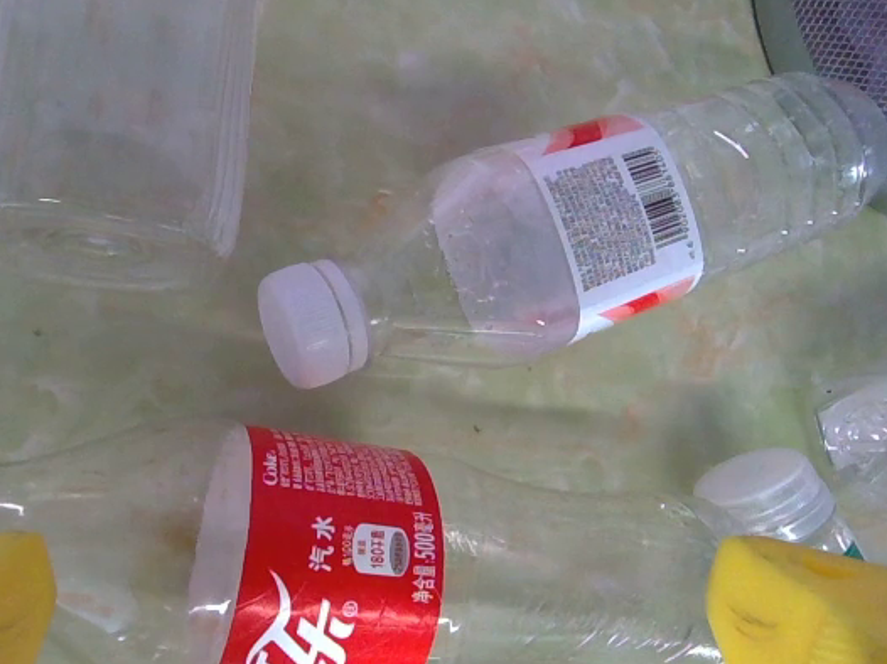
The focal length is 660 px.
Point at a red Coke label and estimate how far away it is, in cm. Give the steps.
Pixel: (339, 602)
Edge pixels: (244, 565), (440, 597)
Apparent span = sqrt((440 - 244)^2 + (597 - 565)^2) = 199 px
Real span ≈ 4.4 cm
Distance from the camera = focal length * real span / apparent span = 660 * 4.4 / 199 = 14.6 cm
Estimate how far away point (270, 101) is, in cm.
21.3
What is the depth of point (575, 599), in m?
0.17
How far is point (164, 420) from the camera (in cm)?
18.8
